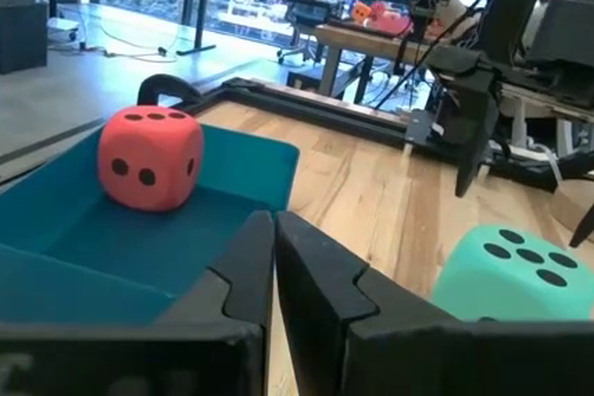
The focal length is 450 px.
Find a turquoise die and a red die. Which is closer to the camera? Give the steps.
Turquoise die: pixel (512, 278), depth: about 27.8 cm
Red die: pixel (151, 138), depth: about 39.2 cm
Comparison: 27.8 < 39.2
Answer: turquoise die
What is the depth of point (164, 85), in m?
0.689
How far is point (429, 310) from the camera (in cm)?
6.2
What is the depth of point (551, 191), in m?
0.622
